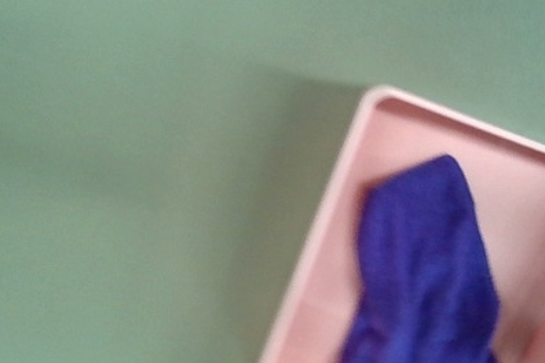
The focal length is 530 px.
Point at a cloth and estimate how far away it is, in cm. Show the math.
Location: (420, 334)
Endpoints: (363, 282), (499, 304)
Size in pixels = √((499 − 363)² + (304 − 282)²) = 138 px
Real size ≈ 11.3 cm
Depth = focal length × real size / size in pixels = 530 × 11.3 / 138 = 43.4 cm
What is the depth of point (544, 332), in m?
0.458
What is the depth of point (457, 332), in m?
0.446
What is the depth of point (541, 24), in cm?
38.8
